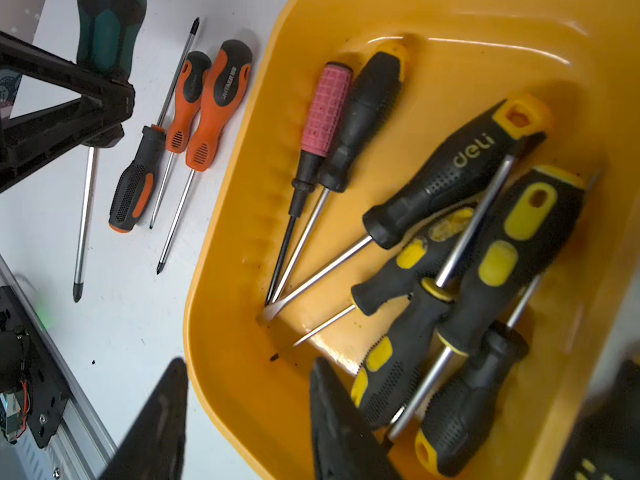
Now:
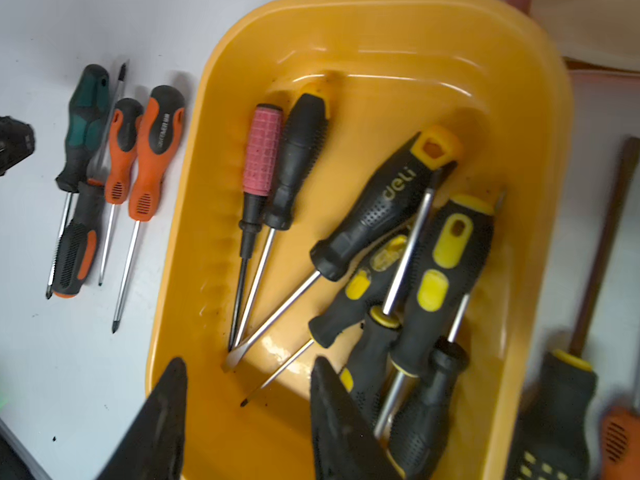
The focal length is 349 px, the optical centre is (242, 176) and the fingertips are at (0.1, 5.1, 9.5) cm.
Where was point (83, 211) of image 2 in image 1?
[144, 154]
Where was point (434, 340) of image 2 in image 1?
[490, 320]
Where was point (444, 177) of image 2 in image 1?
[528, 150]
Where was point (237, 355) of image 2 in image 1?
[273, 310]
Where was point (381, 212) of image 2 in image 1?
[449, 180]
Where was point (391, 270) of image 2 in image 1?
[451, 241]
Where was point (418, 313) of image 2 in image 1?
[477, 287]
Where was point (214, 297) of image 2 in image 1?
[258, 250]
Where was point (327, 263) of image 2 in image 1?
[381, 228]
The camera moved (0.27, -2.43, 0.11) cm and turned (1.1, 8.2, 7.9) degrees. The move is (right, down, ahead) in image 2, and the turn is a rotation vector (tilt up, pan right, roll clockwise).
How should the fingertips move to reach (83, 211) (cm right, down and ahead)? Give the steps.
Match in image 1: (144, 154)
Lens distortion: small, but non-square pixels can throw off triangulation
Depth by eye ≈ 29.2 cm
Right of the camera = (x - centre x) × depth / focal length = (83 - 242) × 29.2 / 349 = -13.3 cm
Down from the camera = (y - centre y) × depth / focal length = (211 - 176) × 29.2 / 349 = 2.9 cm
Offset = (right, down, depth) - fingertips = (-13.3, 2.9, 29.2) - (0.1, 5.1, 9.5) = (-13.4, -2.2, 19.7) cm
Would the fingertips close on that exact spot? no
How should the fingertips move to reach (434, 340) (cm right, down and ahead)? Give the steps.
Match in image 1: (490, 320)
Lens distortion: small
With the camera's turn undone = (490, 320) rotated by (-1.1, -8.2, -7.9) degrees = (439, 285)
Shift in y = 285 - 340 = -55 px
Pixels from centre = 285 - 176 = 109 px
Depth = (focal length × move down - pixels from centre × move ahead) / shift = (349 × (-2.43) - 109 × 0.11) / (-55) = (-848.07 - 11.99) / (-55) = -860.06 / (-55) = 15.6 cm
Right of the camera ≈ 8.6 cm
Down from the camera ≈ 6.9 cm
Offset = (right, down, depth) - fingertips = (8.6, 6.9, 15.6) - (0.1, 5.1, 9.5) = (8.5, 1.8, 6.1) cm
Would the fingertips close on that exact spot? no
